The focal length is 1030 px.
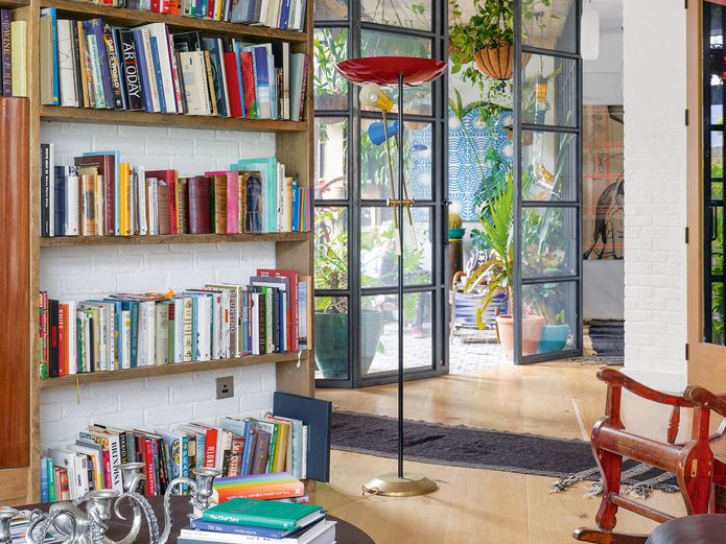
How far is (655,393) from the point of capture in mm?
3498

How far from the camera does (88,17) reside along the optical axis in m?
3.79

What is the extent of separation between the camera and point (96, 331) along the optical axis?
12.0 ft

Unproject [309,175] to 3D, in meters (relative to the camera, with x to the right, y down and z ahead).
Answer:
(-0.21, -0.39, 4.22)

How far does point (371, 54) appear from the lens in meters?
6.71

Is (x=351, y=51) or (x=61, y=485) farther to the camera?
(x=351, y=51)

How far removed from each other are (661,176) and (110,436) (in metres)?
4.07

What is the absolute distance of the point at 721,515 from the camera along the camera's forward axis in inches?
95.6

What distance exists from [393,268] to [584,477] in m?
2.71

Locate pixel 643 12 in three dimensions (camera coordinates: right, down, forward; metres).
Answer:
(1.79, -1.66, 6.45)

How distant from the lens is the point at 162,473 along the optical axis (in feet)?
12.3

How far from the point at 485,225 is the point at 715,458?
477 centimetres

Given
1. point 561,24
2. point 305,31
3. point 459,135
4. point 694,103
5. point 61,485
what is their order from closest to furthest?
point 61,485 → point 305,31 → point 694,103 → point 561,24 → point 459,135

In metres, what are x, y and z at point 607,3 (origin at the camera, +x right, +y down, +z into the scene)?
(2.17, -2.39, 8.99)

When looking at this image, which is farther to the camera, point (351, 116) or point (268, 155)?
point (351, 116)

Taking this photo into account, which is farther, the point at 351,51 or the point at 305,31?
the point at 351,51

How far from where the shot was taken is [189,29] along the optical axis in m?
3.99

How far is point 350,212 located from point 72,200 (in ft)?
10.5

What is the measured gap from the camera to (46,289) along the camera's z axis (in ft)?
12.4

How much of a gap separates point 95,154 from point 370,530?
5.43 ft

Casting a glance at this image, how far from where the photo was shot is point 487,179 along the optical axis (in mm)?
10046

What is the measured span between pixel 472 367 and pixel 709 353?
2.00m

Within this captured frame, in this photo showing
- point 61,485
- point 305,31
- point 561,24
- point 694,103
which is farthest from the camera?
point 561,24
